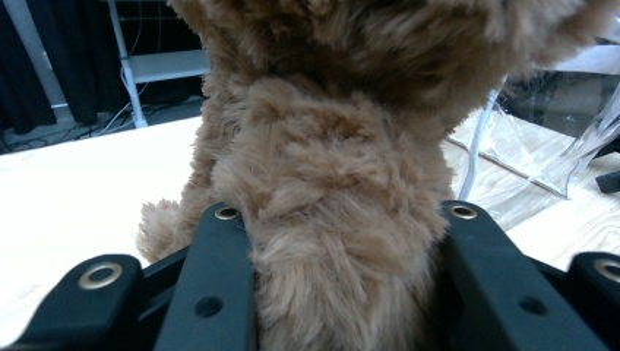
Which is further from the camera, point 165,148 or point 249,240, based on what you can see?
point 165,148

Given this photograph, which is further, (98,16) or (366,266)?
(98,16)

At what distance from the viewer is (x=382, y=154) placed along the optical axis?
0.074 meters

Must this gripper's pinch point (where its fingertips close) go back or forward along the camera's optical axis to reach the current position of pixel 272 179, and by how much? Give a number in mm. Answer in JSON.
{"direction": "back", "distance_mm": 35}

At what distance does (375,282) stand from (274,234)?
23mm

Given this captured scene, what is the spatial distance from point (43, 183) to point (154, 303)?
1.259 feet

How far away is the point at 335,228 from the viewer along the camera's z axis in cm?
6.7

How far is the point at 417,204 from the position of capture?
72 millimetres

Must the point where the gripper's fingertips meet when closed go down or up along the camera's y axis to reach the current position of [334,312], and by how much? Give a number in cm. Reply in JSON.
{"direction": "down", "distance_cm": 3.1}

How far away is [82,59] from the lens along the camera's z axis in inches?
66.16

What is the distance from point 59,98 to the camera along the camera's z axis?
68.73 inches

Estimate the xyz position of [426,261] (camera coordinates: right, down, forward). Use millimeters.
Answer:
(26, 19, 70)

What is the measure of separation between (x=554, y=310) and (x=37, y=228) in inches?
14.85

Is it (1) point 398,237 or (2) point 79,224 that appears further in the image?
(2) point 79,224

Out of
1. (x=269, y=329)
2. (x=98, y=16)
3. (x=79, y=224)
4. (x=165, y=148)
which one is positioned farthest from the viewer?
(x=98, y=16)

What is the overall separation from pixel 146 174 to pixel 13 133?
190.0 cm

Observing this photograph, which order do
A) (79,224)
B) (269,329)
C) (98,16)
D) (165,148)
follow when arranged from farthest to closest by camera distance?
(98,16) > (165,148) > (79,224) > (269,329)

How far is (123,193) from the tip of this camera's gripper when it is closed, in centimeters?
31.0

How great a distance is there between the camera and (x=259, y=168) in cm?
7.4

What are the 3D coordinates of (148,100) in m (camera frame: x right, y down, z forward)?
(-1.010, -0.473, 1.973)

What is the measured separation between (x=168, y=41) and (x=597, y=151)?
2028 millimetres

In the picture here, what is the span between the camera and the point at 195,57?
1909 millimetres

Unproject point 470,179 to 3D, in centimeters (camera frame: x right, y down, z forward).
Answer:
(20.8, 0.4, 41.2)

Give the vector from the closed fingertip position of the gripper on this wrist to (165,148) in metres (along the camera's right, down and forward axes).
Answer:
(-0.198, -0.032, 0.316)

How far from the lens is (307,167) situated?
0.071 metres

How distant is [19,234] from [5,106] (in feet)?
6.180

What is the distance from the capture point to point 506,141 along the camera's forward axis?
1.688 ft
